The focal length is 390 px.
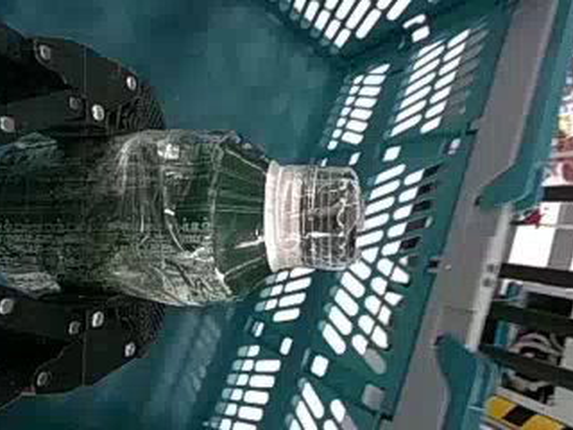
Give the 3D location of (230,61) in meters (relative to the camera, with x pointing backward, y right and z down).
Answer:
(-0.370, -0.053, -0.145)

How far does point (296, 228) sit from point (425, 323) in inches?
4.59

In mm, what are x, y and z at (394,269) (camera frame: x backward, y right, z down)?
(-256, 72, 36)

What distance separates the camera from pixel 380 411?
0.220 meters

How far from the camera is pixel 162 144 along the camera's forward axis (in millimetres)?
153

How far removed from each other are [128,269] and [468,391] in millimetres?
164

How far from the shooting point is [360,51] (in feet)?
1.311

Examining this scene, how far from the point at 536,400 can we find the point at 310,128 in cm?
180.2

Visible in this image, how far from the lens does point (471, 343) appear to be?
0.198 metres

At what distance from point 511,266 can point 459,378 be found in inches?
58.09

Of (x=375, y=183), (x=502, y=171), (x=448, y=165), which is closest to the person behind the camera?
(x=502, y=171)

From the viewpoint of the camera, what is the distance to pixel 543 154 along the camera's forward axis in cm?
21.0

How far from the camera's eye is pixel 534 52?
0.230m

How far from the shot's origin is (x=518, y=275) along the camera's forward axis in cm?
139.9

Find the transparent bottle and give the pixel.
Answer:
[190, 215]

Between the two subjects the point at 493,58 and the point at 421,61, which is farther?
the point at 421,61

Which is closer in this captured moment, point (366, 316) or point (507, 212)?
point (507, 212)

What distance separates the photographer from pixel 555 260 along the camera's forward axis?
2170 millimetres
